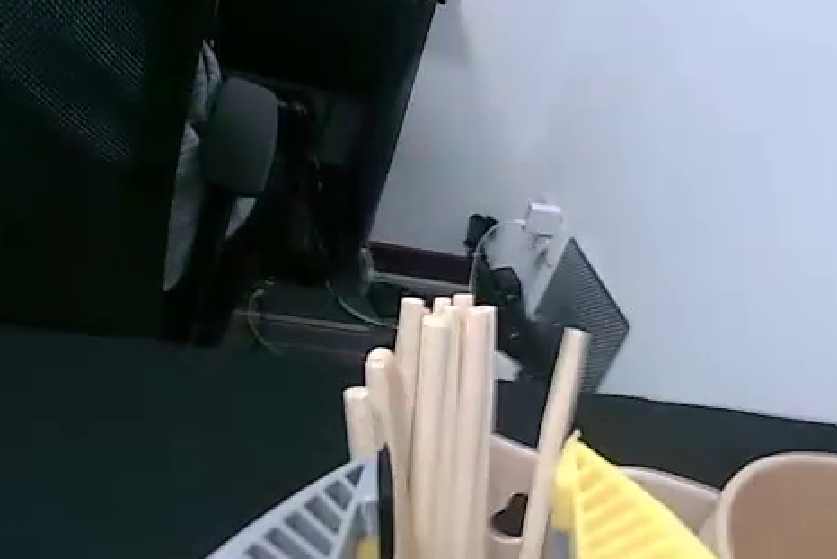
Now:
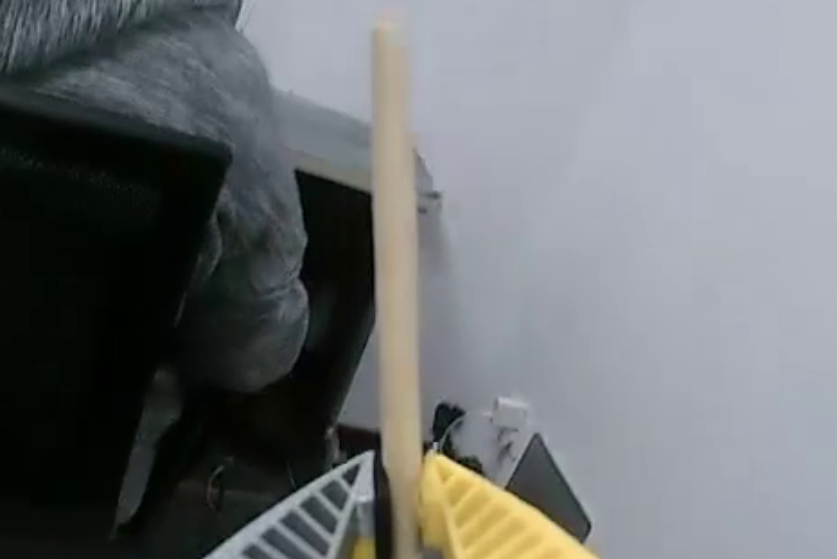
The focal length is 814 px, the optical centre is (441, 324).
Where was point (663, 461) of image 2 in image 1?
[699, 253]
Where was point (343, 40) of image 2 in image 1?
out of view
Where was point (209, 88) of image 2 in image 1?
out of view
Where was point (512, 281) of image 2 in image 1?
[541, 77]
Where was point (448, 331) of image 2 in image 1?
[476, 137]
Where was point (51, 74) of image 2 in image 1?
out of view
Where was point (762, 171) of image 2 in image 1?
out of view
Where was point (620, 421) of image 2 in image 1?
[655, 217]
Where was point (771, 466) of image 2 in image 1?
[811, 250]
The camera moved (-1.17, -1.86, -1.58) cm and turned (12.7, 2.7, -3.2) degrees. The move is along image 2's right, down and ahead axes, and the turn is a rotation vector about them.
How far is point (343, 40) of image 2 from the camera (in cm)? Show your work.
In image 1: out of view, so can't triangulate
Depth by eye ≈ 144.7 cm
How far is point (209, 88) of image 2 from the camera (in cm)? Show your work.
In image 1: out of view, so can't triangulate
Depth by eye ≈ 53.4 cm
